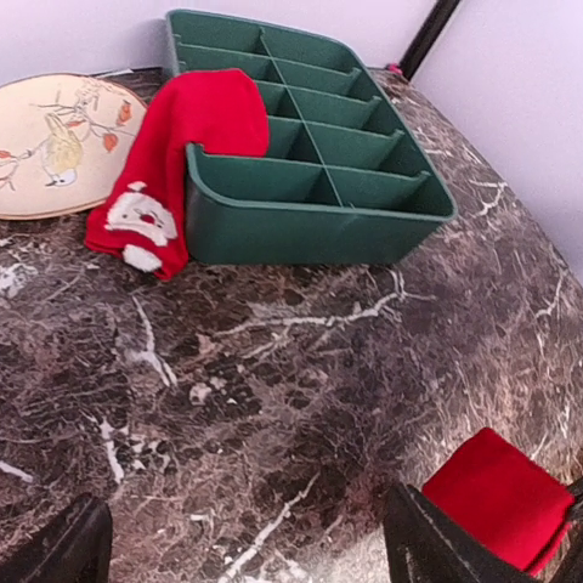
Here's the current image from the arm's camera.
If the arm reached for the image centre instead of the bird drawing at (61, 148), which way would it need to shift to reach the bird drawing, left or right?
left

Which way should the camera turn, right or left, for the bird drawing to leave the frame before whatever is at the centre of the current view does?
right

